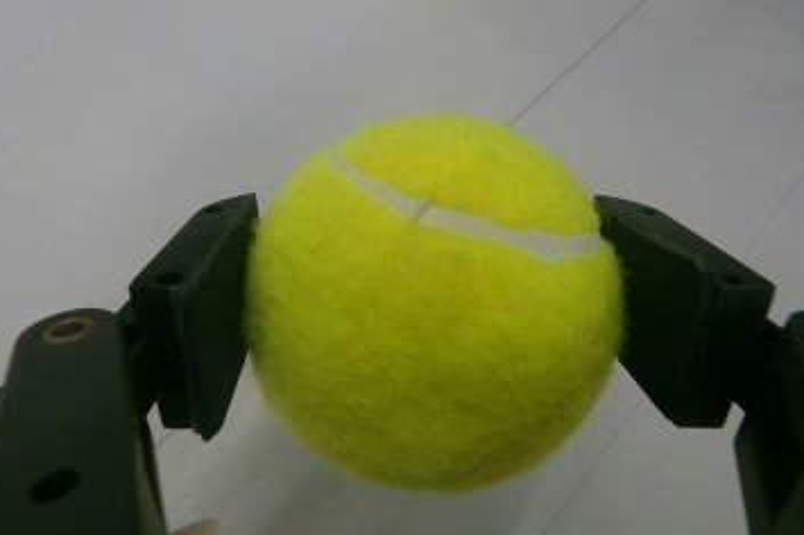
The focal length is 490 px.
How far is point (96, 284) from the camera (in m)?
0.148
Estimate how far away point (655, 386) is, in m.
0.085
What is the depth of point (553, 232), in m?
0.061
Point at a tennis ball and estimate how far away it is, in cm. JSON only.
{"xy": [433, 318], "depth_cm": 5.6}
